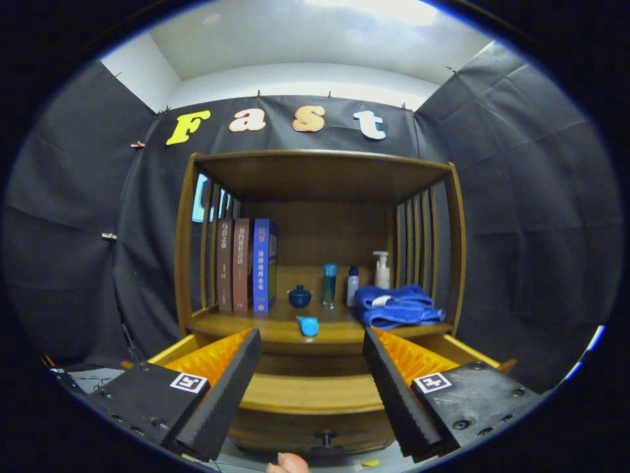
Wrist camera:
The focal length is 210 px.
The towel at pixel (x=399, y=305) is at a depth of 0.377 meters.
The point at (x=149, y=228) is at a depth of 0.904 meters.
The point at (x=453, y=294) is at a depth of 0.344 meters.
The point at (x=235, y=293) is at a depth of 0.474 meters.
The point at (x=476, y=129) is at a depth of 0.674 meters.
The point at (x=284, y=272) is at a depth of 0.651 meters.
